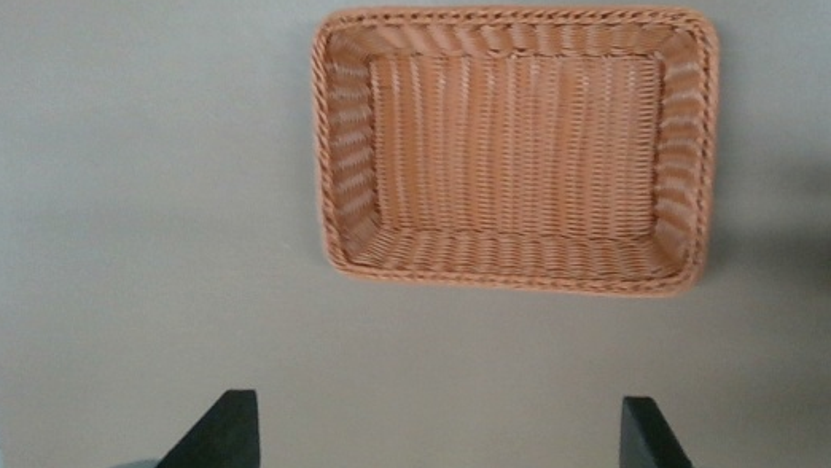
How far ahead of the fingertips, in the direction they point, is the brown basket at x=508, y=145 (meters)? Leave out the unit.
0.44

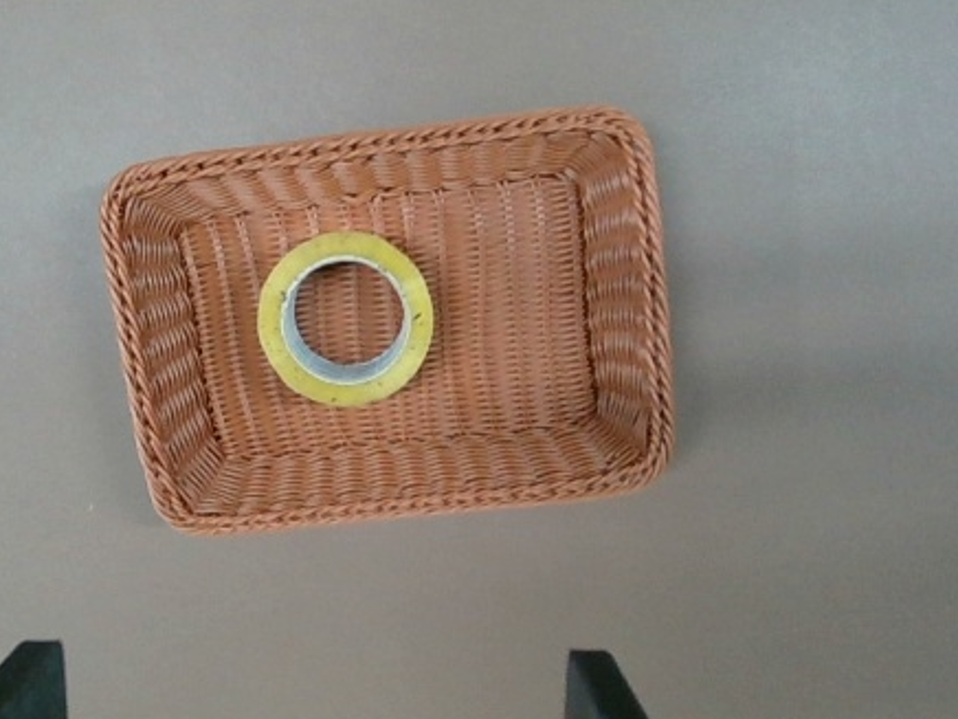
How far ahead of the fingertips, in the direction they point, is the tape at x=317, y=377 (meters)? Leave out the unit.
0.40

